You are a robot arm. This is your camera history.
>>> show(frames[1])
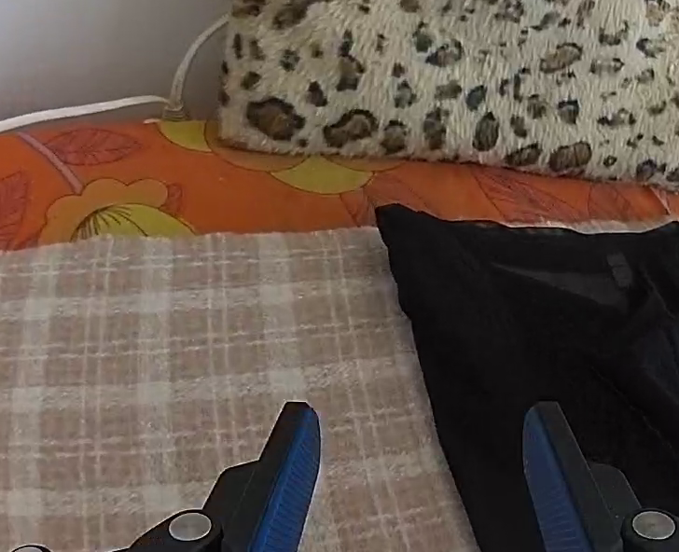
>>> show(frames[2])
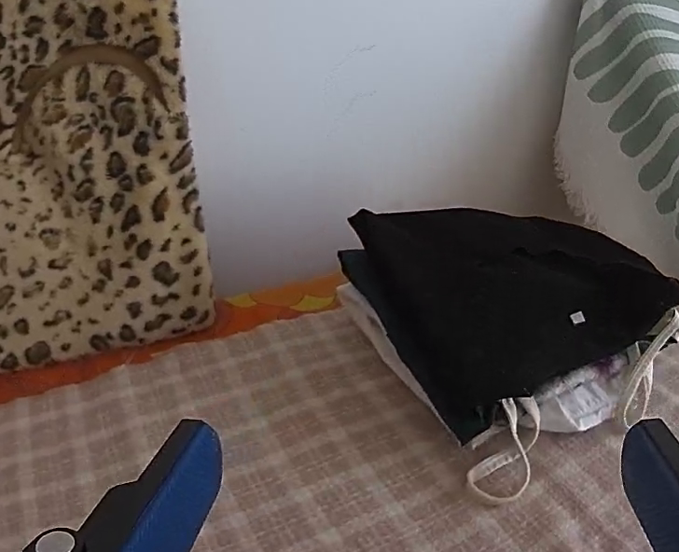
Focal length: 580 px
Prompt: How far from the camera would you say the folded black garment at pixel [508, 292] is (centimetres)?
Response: 44.3 cm.

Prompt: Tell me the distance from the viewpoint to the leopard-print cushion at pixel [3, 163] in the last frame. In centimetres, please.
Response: 42.7 cm.

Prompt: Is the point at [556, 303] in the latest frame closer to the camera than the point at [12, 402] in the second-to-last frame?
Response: No.

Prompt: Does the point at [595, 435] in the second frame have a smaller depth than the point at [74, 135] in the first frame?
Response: No.

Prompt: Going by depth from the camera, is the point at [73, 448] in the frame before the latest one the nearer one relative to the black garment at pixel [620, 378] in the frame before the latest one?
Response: Yes.

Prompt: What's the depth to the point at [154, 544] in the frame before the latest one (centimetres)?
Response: 7.5 cm.

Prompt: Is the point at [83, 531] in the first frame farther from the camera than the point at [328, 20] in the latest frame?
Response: No.

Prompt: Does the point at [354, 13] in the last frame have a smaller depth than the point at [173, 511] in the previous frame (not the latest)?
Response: No.

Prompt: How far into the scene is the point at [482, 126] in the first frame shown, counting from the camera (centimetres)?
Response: 28.2 cm.

